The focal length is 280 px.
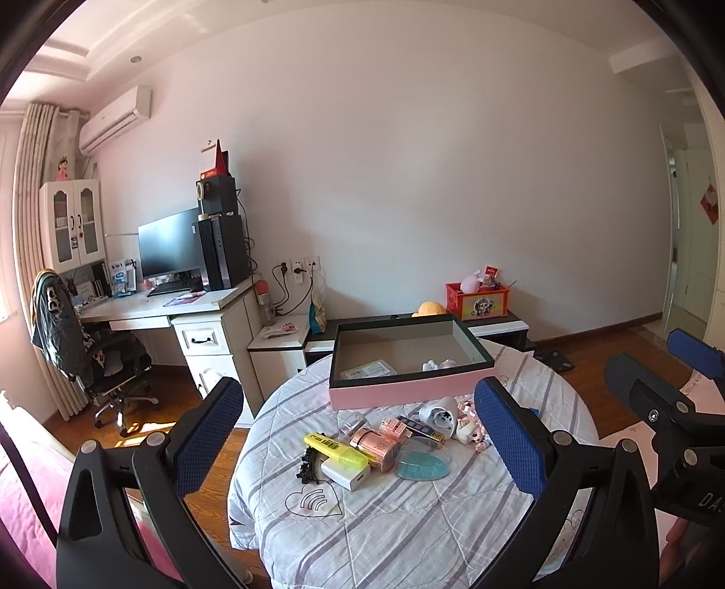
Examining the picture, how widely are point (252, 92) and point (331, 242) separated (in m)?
1.116

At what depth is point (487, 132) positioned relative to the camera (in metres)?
1.350

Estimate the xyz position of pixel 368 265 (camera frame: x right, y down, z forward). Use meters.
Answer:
(0.065, -0.190, 1.584)

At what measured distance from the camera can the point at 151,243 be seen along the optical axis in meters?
1.393

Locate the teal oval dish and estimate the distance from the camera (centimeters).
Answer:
(424, 461), 31.0 centimeters

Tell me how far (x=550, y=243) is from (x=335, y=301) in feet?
4.843

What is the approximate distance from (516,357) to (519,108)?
1742 millimetres

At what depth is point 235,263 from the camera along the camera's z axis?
4.447ft

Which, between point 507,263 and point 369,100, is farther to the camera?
point 507,263

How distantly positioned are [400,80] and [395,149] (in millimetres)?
480

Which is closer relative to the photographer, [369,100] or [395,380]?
[395,380]

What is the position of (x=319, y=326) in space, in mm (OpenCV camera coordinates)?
(-199, 152, 1488)

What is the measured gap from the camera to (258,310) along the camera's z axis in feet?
4.957

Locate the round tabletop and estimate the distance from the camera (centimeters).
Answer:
(408,535), 20.6 centimeters

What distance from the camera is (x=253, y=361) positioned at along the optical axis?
134.4cm

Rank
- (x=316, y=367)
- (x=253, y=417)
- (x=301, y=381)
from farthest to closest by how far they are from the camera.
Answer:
(x=253, y=417) → (x=316, y=367) → (x=301, y=381)

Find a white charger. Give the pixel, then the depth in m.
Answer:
(345, 472), 0.287 m

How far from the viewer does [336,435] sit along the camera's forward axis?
37.7cm

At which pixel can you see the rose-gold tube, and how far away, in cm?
[376, 446], 30.5 cm

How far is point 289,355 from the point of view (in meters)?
1.317

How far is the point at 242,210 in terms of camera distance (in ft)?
4.920
